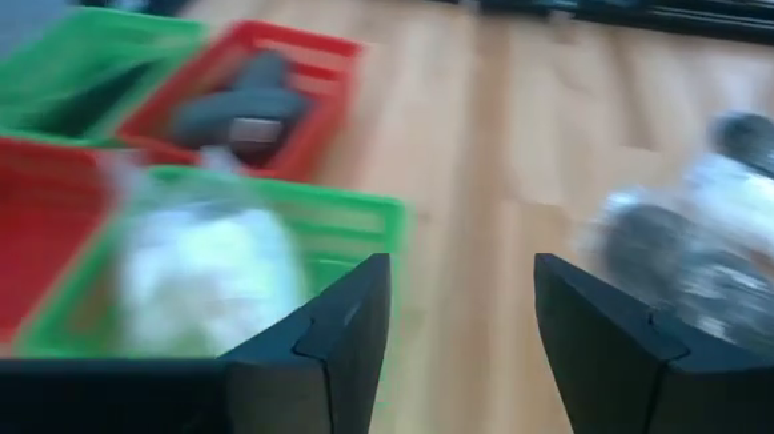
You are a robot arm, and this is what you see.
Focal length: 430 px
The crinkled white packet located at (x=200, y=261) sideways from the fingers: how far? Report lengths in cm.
left: 11.1 centimetres
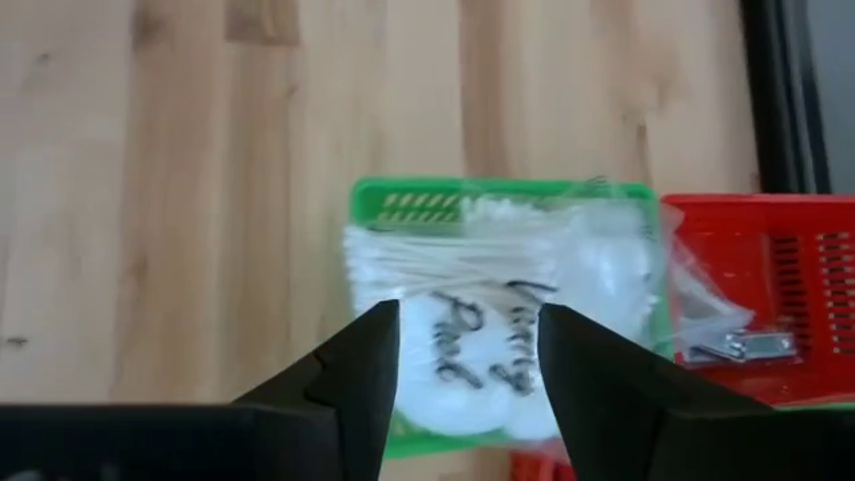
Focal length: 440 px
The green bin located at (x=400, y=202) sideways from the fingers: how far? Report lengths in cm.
left: 2.3 centimetres
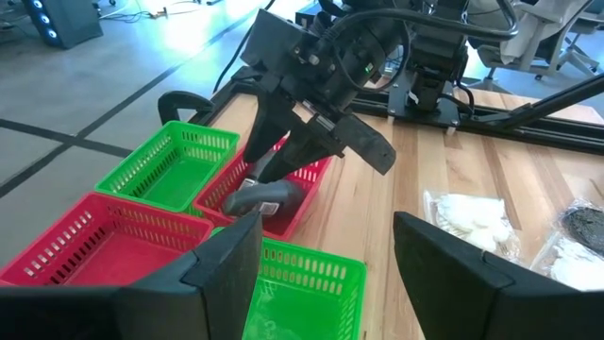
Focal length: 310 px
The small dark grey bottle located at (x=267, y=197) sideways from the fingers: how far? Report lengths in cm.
left: 5.0 centimetres
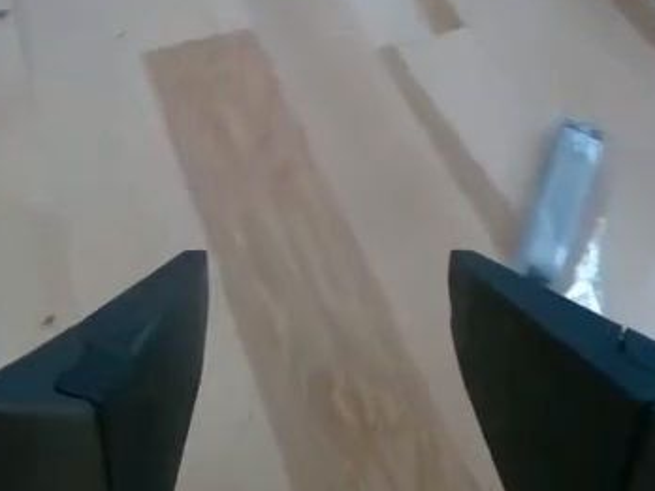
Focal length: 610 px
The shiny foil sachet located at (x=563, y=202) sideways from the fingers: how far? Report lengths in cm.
right: 8.7 centimetres
